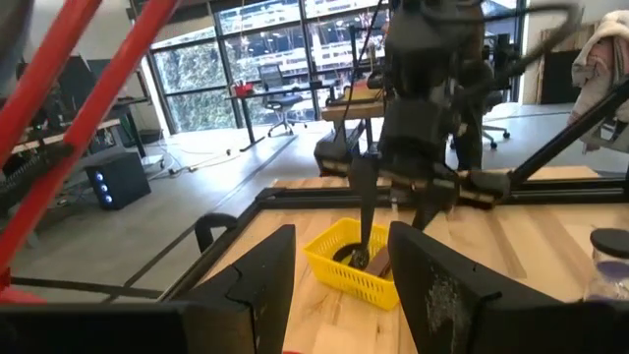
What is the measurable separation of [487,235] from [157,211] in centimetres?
313.6

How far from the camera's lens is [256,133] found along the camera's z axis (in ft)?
16.681

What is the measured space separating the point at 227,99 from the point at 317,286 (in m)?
4.702

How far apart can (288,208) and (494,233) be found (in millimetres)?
419

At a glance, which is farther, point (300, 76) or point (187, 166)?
point (300, 76)

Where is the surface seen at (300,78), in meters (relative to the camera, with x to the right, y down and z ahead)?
(-0.233, -1.443, 4.510)

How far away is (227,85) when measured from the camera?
481.0 cm

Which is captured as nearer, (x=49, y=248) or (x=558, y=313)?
(x=558, y=313)

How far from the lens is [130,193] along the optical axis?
3.391 meters

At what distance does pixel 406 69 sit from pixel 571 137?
439 mm

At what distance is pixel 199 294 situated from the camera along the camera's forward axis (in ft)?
0.199

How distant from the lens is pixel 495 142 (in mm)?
3188

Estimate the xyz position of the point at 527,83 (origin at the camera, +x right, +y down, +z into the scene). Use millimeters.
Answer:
(2479, -1140, 3706)

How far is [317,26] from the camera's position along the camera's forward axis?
4.262 metres

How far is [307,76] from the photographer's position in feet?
14.734

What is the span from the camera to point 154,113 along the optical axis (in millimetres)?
5088

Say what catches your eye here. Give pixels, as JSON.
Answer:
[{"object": "yellow tray", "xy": [354, 263]}]

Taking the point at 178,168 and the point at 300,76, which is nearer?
the point at 178,168
